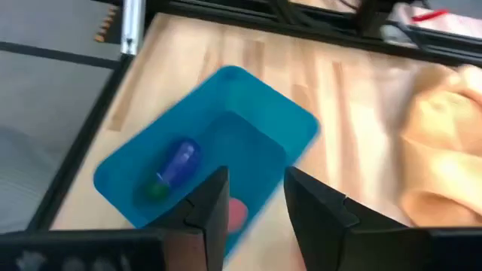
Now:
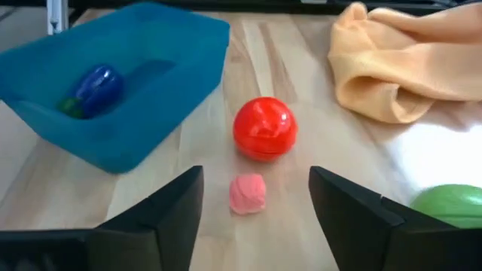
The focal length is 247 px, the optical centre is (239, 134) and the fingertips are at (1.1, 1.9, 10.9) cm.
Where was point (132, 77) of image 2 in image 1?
[205, 138]
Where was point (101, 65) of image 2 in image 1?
[183, 141]
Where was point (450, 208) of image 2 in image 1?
out of view
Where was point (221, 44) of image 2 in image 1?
[307, 138]
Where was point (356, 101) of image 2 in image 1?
[422, 215]
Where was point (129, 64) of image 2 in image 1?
[205, 122]
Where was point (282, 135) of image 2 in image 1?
out of view
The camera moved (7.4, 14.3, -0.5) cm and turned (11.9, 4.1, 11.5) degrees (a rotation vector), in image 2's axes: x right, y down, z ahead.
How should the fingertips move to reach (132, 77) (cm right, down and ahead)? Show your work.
Same point in image 1: (205, 138)
Lens distortion: small
With the camera's turn undone = (205, 138) rotated by (-11.9, -4.1, -11.5) degrees = (192, 199)
Parallax in y = 199 - 77 = 122 px
Pixels from centre = 199 - 134 = 65 px
Depth = (focal length * move down - pixels from centre * move ahead) / parallax = (247 * 14.3 - 65 * (-0.5)) / 122 = (3532.1 - (-32.5)) / 122 = 3564.6 / 122 = 29.2 cm
Right of the camera ~ -12.8 cm
Down from the camera ~ -6.9 cm
From the fingertips = (right, down, depth) - fingertips = (-12.8, -6.9, 29.2) - (1.1, 1.9, 10.9) = (-13.9, -8.8, 18.3) cm
Between the fingers? no
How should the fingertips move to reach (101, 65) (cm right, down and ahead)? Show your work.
Same point in image 1: (183, 141)
Lens distortion: small
With the camera's turn undone = (183, 141) rotated by (-11.9, -4.1, -11.5) degrees = (170, 207)
Parallax in y = 207 - 65 = 142 px
Pixels from centre = 207 - 134 = 73 px
Depth = (focal length * move down - pixels from centre * move ahead) / parallax = (247 * 14.3 - 73 * (-0.5)) / 142 = (3532.1 - (-36.5)) / 142 = 3568.6 / 142 = 25.1 cm
Right of the camera ~ -14.2 cm
Down from the camera ~ -7.1 cm
From the fingertips = (right, down, depth) - fingertips = (-14.2, -7.1, 25.1) - (1.1, 1.9, 10.9) = (-15.3, -9.0, 14.2) cm
Between the fingers? no
